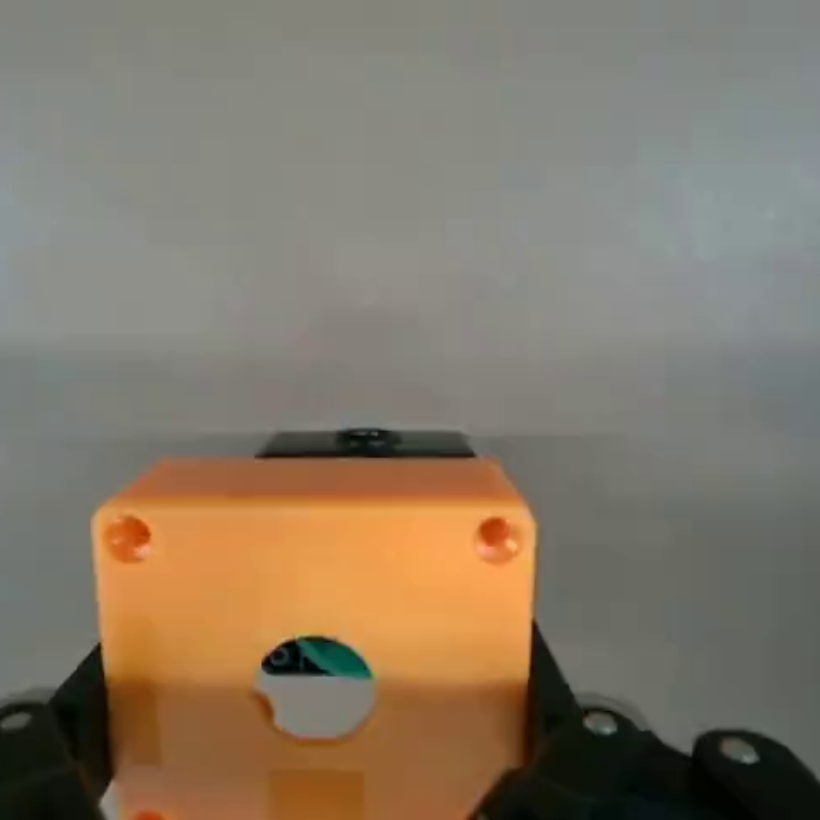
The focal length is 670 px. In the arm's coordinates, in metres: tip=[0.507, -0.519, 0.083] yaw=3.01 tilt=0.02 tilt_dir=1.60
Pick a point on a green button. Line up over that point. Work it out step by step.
Green button: pixel (316, 660)
Spot straight below the gripper: (331, 634)
Offset right in the picture ≈ -0.003 m
Offset up in the picture ≈ -0.004 m
Picture right, in the arm's axes = (cos(yaw), sin(yaw)) = (cos(3.01), sin(3.01)) = (-0.991, 0.131)
Picture up, in the arm's axes = (-sin(yaw), cos(yaw)) = (-0.131, -0.991)
Move = offset right * picture right + offset up * picture up = -0.003 * (-0.991, 0.131) + (-0.004) * (-0.131, -0.991) = (0.003, 0.004) m
Goal = tip + move = (0.507, -0.519) + (0.003, 0.004) = (0.510, -0.515) m
Length of the move = sqrt(0.003^2 + 0.004^2) = 0.005 m
Already lined up (within 0.02 m)? 0.005 < 0.02, so yes
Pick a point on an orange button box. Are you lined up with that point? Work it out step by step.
Orange button box: pixel (315, 590)
Spot straight below the gripper: (331, 634)
Offset right in the picture ≈ -0.001 m
Offset up in the picture ≈ 0.027 m
Picture right, in the arm's axes = (cos(yaw), sin(yaw)) = (cos(3.01), sin(3.01)) = (-0.991, 0.131)
Picture up, in the arm's axes = (-sin(yaw), cos(yaw)) = (-0.131, -0.991)
Move = offset right * picture right + offset up * picture up = -0.001 * (-0.991, 0.131) + 0.027 * (-0.131, -0.991) = (-0.003, -0.027) m
Goal = tip + move = (0.507, -0.519) + (-0.003, -0.027) = (0.504, -0.546) m
Length of the move = sqrt((-0.003)^2 + (-0.027)^2) = 0.027 m
Lined up (within 0.02 m)? 0.027 >= 0.02, so no
